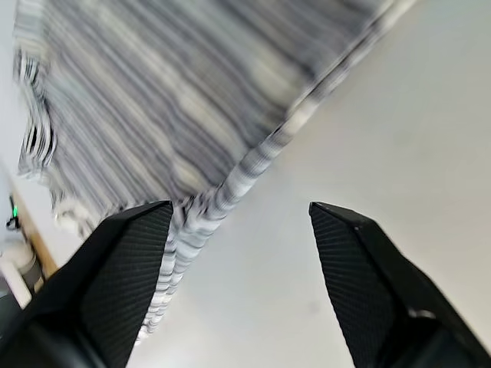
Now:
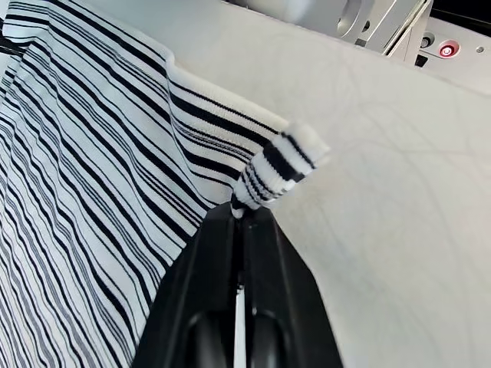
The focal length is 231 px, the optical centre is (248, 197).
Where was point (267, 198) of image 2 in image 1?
moved
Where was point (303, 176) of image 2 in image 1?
moved
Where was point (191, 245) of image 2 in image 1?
on the gripper
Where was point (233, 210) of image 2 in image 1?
moved
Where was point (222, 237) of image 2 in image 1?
on the gripper
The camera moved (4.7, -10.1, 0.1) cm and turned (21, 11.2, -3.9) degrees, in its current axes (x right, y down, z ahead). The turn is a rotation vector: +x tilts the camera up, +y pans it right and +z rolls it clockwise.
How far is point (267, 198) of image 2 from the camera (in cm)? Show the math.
Same point in image 1: it moved, so can't triangulate
Depth ≈ 7.9 cm
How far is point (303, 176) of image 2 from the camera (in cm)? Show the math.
Same point in image 1: it moved, so can't triangulate
Depth ≈ 7.3 cm
